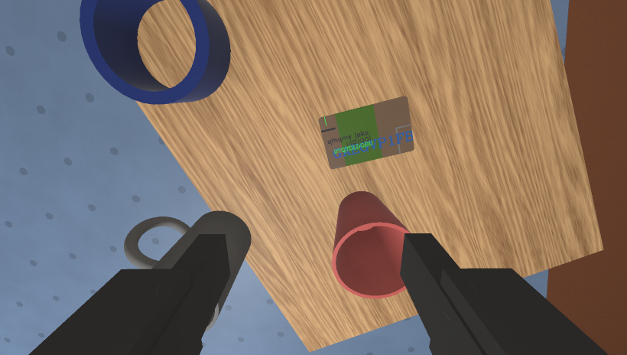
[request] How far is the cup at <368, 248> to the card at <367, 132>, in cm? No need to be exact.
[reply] 11 cm
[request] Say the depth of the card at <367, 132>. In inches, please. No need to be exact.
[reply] 10 in
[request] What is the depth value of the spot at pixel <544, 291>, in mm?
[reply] 309 mm
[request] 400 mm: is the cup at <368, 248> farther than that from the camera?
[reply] No
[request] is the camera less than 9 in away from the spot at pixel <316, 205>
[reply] No
